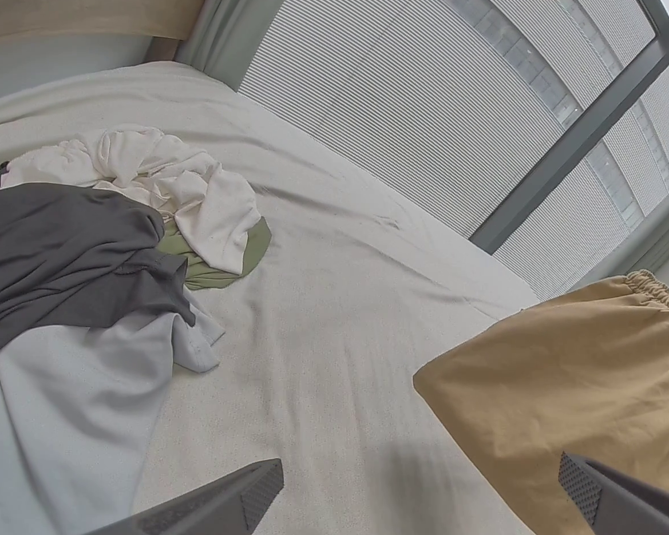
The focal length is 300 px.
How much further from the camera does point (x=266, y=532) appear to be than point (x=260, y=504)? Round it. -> 10 centimeters
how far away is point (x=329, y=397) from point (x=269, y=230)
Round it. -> 28 centimeters
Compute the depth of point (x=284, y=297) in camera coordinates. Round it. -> 38 centimeters
